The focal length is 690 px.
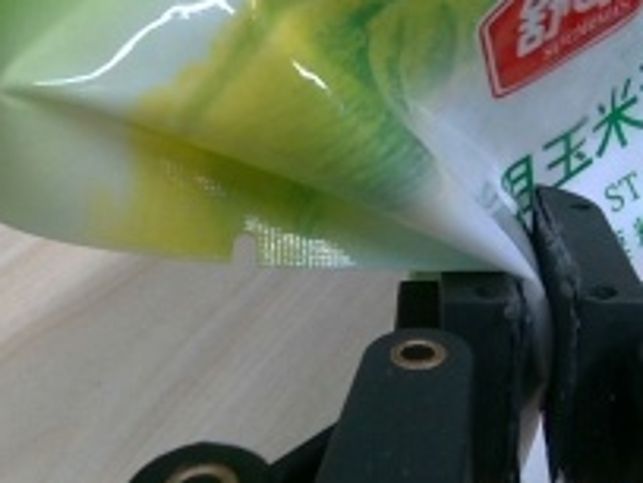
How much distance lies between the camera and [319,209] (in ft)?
0.247

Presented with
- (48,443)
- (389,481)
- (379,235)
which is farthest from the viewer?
(48,443)

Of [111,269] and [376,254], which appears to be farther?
[111,269]

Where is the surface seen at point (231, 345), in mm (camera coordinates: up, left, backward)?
(-29, 24, -203)

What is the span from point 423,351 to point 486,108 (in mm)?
31

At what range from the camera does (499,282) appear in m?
0.081

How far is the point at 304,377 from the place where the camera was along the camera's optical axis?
0.644ft

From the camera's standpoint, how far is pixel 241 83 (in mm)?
62

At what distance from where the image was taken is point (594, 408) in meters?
0.074

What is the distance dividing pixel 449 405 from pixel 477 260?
0.024 m

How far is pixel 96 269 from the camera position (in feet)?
0.725

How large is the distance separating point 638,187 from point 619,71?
0.022 metres

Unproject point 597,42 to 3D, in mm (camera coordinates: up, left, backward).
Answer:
(27, -37, -86)

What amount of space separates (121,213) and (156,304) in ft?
0.486

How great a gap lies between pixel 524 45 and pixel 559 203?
2.3 centimetres

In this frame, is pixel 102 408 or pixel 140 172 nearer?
pixel 140 172

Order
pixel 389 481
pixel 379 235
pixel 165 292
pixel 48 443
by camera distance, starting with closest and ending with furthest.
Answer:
1. pixel 389 481
2. pixel 379 235
3. pixel 48 443
4. pixel 165 292

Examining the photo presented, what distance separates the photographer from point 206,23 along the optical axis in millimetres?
61

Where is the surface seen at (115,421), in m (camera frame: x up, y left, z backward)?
(-0.046, 0.052, -0.194)

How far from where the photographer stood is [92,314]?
0.213 metres

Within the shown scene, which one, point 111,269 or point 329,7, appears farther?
point 111,269

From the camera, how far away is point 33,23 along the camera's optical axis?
0.196 feet

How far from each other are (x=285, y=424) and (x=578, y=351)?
12.8 centimetres
